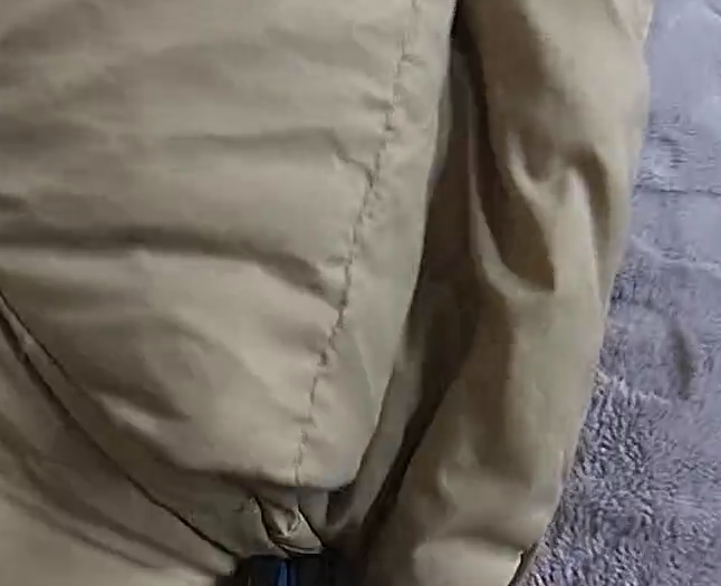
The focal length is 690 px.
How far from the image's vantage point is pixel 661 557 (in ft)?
0.426

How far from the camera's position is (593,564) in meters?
0.131

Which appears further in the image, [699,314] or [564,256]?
[699,314]

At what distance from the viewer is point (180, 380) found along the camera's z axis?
0.098 m

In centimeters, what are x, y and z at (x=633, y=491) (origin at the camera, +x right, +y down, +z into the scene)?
(6.0, 4.1, 13.6)

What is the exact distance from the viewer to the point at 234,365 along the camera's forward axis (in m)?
0.099

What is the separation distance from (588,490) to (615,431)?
15 millimetres

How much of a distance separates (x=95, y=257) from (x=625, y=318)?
115 mm

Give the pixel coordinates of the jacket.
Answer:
(37, 171)

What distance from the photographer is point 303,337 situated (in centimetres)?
10.3

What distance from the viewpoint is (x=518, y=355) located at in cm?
10.5

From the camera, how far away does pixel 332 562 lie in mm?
112

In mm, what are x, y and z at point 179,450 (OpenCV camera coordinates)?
(-27, 23, 98)

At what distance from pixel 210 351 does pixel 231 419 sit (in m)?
0.011

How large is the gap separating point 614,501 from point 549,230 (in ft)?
0.217

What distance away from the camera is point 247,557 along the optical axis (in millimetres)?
111

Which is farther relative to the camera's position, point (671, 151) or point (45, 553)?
point (671, 151)

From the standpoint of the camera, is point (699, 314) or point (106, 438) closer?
point (106, 438)
